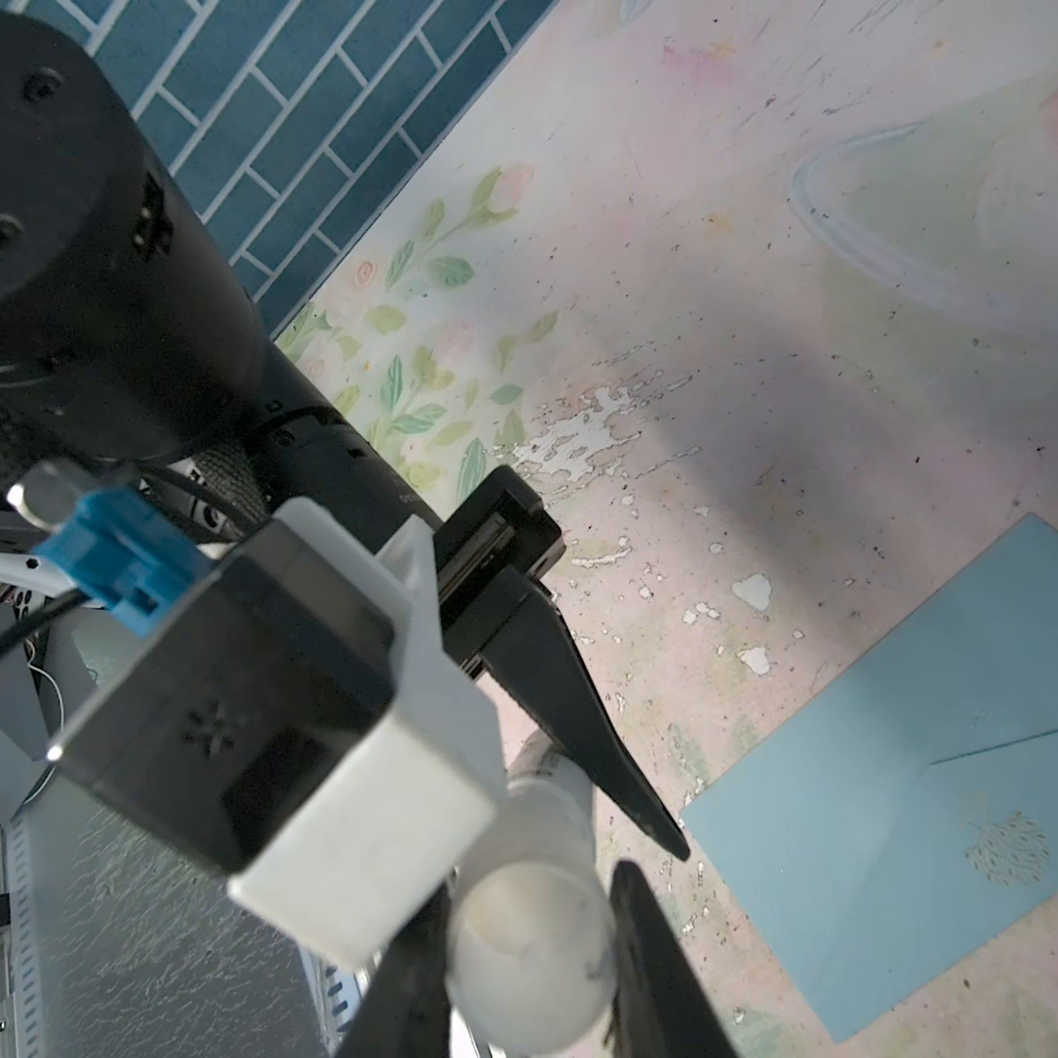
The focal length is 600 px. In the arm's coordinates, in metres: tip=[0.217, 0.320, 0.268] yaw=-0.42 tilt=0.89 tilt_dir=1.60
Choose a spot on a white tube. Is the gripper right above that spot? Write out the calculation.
White tube: at (526, 953)
Going straight down, the gripper lands at: (516, 895)
Gap right in the picture ≈ 0.008 m
Gap up in the picture ≈ -0.003 m
Picture right, in the arm's axes = (cos(yaw), sin(yaw)) = (cos(-0.42), sin(-0.42)) = (0.913, -0.408)
Picture up, in the arm's axes = (-sin(yaw), cos(yaw)) = (0.408, 0.913)
Move = gap right × picture right + gap up × picture up = 0.008 × (0.913, -0.408) + (-0.003) × (0.408, 0.913) = (0.006, -0.006) m
New position = tip + move = (0.217, 0.320) + (0.006, -0.006) = (0.223, 0.314) m
Length of the move = √(0.006² + (-0.006)²) = 0.008 m
Lined up (within 0.02 m)? 0.008 < 0.02, so yes
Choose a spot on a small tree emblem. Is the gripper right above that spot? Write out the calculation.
Small tree emblem: at (1009, 847)
Going straight down, the gripper lands at: (516, 895)
Gap right in the picture ≈ 0.105 m
Gap up in the picture ≈ -0.017 m, ignoring height (the point only appears above the landing spot because of the viewpoint)
Picture right, in the arm's axes = (cos(yaw), sin(yaw)) = (cos(-0.42), sin(-0.42)) = (0.913, -0.408)
Picture up, in the arm's axes = (-sin(yaw), cos(yaw)) = (0.408, 0.913)
Move = gap right × picture right + gap up × picture up = 0.105 × (0.913, -0.408) + (-0.017) × (0.408, 0.913) = (0.089, -0.058) m
New position = tip + move = (0.217, 0.320) + (0.089, -0.058) = (0.306, 0.262) m
Length of the move = √(0.089² + (-0.058)²) = 0.106 m
Lined up (within 0.02 m)? 0.106 ≥ 0.02, so no
